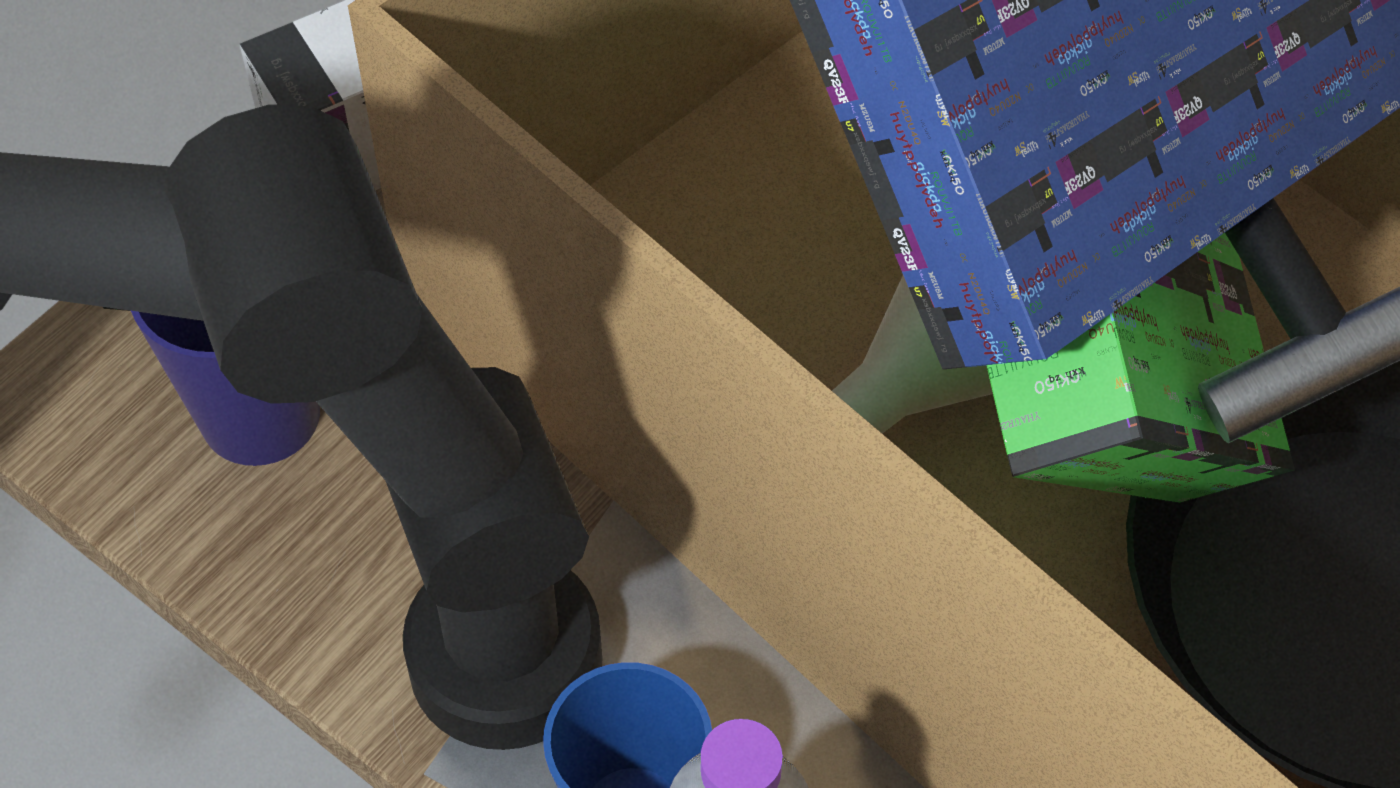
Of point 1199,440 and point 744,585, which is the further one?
point 744,585

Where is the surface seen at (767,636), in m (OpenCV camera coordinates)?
(0.031, 0.111, 1.047)

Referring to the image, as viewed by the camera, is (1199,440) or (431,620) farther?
(431,620)

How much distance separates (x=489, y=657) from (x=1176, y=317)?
324mm

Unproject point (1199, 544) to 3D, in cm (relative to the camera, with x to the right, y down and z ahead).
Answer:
(23.4, 7.1, 107.4)

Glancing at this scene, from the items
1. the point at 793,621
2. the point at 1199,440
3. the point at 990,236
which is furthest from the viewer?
the point at 793,621

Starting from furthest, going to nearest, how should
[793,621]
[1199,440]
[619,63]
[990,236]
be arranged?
[619,63]
[793,621]
[1199,440]
[990,236]

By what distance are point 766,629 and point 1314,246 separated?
1.191ft

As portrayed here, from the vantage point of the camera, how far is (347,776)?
6.391 ft

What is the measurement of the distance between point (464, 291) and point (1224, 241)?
0.351 metres

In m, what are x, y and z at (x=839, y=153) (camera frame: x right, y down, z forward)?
(0.074, -0.127, 1.208)

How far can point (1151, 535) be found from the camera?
105.0cm

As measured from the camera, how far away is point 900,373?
1.066 metres

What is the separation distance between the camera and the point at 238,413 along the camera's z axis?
1.055m

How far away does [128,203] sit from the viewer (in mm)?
765

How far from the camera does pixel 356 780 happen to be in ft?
6.384

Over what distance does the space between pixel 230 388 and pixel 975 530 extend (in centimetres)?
37.4

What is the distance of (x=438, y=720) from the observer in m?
1.015

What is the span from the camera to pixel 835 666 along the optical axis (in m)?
1.006

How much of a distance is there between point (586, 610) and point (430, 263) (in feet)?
0.620

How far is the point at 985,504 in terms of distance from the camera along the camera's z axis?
1090 mm

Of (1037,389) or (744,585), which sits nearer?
(1037,389)

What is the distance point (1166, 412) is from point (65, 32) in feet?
5.821
